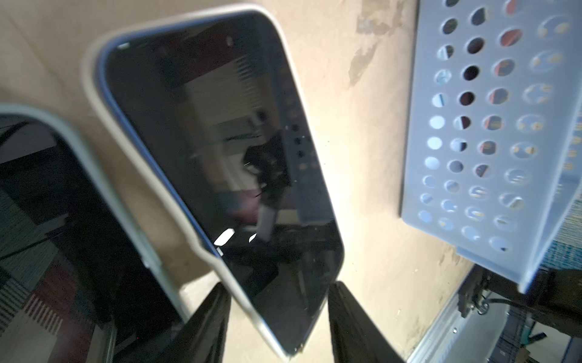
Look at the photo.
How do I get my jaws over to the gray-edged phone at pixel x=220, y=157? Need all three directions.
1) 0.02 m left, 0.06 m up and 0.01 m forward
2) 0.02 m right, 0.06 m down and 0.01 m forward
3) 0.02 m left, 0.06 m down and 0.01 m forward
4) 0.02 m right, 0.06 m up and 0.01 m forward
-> 1) 0.02 m left, 0.06 m up and 0.01 m forward
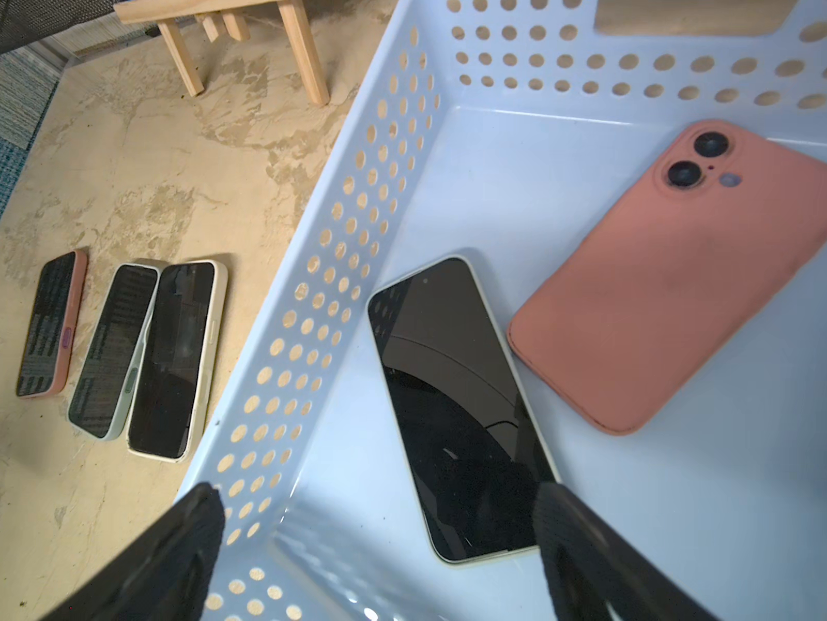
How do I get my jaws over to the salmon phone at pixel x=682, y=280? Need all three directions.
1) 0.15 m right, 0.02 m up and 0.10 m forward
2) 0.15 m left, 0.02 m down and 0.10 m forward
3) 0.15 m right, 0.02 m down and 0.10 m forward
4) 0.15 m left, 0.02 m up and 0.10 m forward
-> 1) 0.15 m right, 0.02 m up and 0.10 m forward
